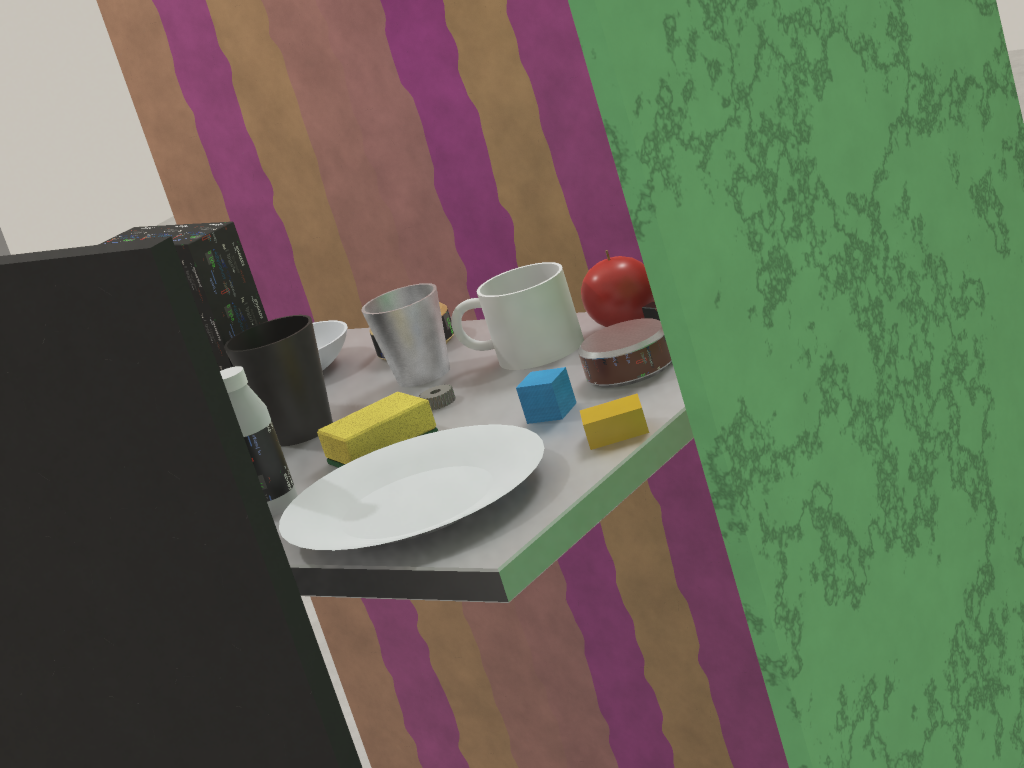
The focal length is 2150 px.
I'm wondering how far the spot at [154, 365] is from the spot at [384, 351]. Answer in meters.

~0.73 m

between the spot at [154, 365] and the cup @ [410, 333] which is further from camera

the cup @ [410, 333]

Between the cup @ [410, 333] and the sponge @ [376, 428], what's the distance? Answer in meters.

~0.19 m

